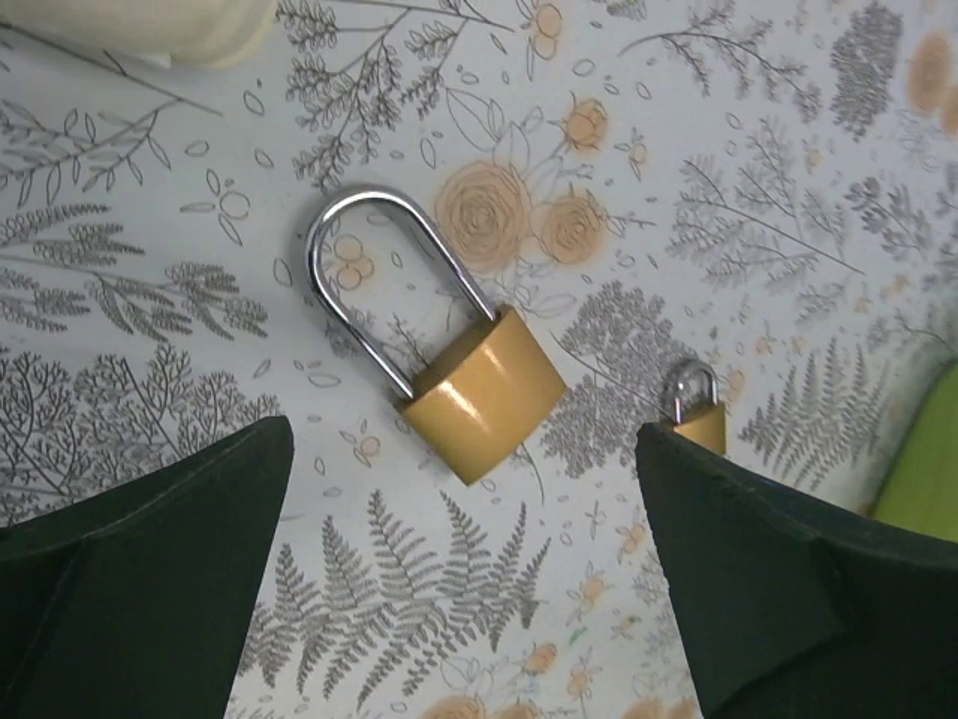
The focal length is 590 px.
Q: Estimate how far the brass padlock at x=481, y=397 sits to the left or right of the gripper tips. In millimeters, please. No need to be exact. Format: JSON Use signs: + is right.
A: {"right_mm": 6}
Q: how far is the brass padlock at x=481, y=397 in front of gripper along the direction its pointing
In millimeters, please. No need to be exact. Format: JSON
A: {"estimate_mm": 44}
